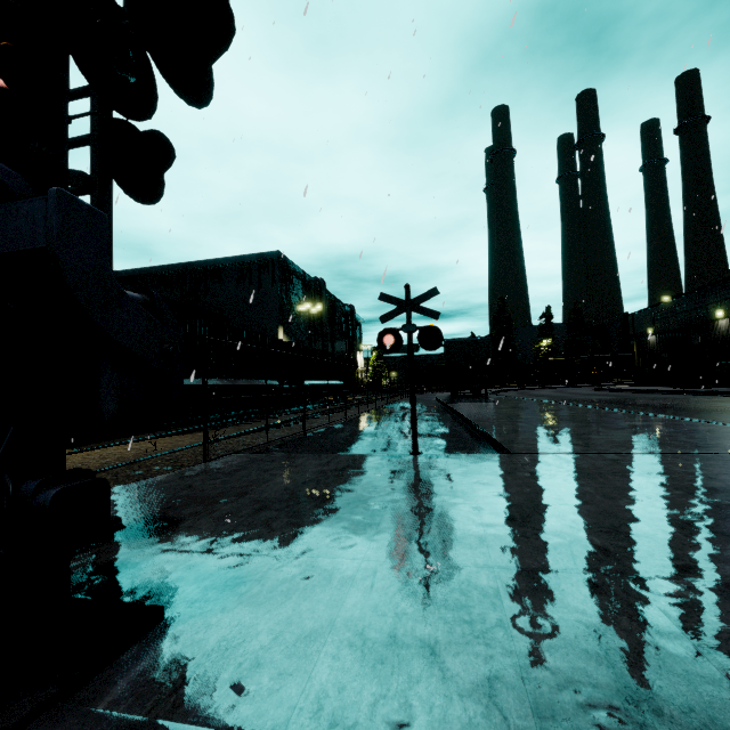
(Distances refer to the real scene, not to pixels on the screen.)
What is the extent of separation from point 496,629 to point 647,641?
2.03 ft

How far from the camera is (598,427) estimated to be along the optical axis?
8.36 m

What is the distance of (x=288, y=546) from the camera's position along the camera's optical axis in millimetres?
2664

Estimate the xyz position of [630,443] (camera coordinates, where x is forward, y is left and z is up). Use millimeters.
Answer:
(6199, -4504, -1327)

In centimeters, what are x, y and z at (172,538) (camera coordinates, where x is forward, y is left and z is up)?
(290, 153, -138)

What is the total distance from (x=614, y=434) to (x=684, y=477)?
3.51 metres

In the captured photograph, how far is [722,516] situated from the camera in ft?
9.55

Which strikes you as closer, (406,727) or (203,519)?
(406,727)

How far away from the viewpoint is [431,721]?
1239mm

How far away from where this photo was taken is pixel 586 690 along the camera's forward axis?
1337 millimetres

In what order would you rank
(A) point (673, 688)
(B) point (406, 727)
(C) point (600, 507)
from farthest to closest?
(C) point (600, 507), (A) point (673, 688), (B) point (406, 727)

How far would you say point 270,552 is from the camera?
8.47 feet

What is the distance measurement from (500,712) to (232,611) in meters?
1.33

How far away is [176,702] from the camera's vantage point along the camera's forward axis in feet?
4.46

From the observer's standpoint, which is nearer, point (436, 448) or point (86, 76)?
point (86, 76)

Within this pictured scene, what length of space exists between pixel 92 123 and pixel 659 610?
17.5ft

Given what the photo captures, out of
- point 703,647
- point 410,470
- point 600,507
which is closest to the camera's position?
point 703,647

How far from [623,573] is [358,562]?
1.57m

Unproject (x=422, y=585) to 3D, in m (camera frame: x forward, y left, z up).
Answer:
(2.08, -0.33, -1.26)

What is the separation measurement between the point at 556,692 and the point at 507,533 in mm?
1468

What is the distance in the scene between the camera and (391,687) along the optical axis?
4.55 ft

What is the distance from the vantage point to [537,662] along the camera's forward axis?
1481mm

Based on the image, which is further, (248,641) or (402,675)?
(248,641)
